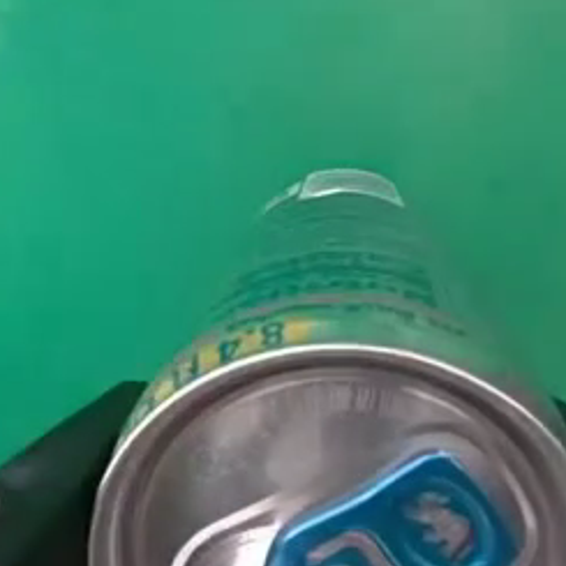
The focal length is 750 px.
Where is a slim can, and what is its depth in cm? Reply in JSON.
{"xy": [352, 537], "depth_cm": 6.3}
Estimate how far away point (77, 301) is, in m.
0.24
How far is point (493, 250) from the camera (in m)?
0.22
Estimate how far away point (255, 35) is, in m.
0.22
